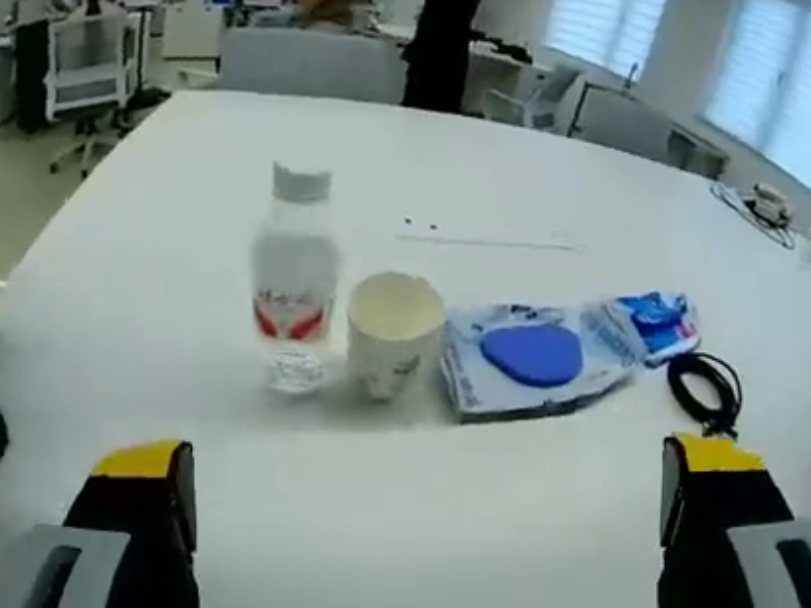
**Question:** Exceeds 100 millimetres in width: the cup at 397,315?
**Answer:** nope

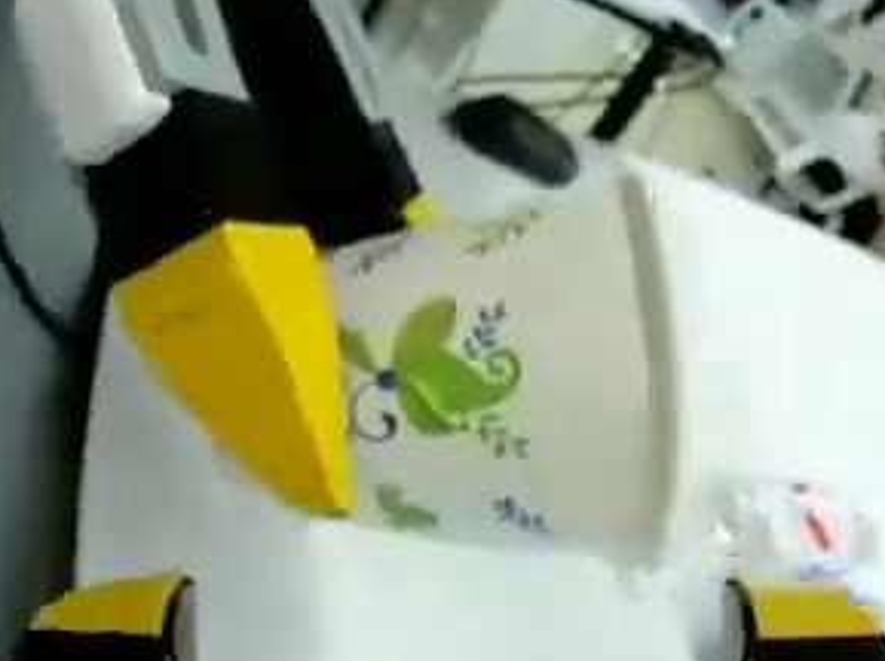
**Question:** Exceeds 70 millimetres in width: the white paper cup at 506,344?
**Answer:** nope

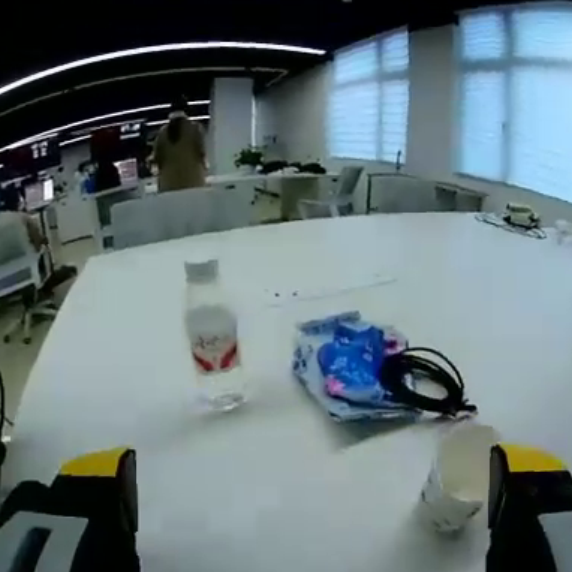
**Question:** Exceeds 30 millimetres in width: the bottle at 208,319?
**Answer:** yep

